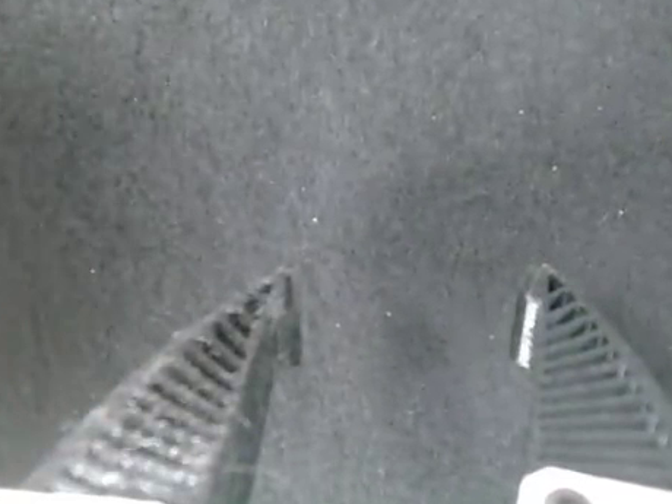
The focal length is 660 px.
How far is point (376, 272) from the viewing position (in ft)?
0.489

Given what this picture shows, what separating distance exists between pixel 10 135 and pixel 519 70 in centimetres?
11.7

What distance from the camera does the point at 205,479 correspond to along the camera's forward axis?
85 mm

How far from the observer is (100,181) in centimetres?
15.3

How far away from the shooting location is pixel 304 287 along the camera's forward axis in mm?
151

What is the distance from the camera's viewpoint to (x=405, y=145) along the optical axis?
0.146 metres

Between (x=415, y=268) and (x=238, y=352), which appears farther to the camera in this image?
(x=415, y=268)

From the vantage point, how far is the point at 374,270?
0.489 ft

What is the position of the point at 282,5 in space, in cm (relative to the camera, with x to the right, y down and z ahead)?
(-1.2, -5.5, 14.6)

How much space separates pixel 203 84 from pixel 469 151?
0.062m

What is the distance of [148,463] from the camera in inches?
3.43

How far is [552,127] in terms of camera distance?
5.63 inches

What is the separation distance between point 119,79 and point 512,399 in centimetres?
11.4

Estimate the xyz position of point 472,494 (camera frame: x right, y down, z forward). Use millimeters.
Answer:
(30, 54, 151)

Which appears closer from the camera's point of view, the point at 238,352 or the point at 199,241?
the point at 238,352

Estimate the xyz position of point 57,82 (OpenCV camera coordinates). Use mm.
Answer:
(-64, -39, 152)

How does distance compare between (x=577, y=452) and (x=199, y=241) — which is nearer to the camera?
(x=577, y=452)

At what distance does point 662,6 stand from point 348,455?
0.394 feet

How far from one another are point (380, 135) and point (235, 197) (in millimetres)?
36

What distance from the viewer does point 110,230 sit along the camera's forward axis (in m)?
0.154

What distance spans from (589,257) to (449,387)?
1.66 inches
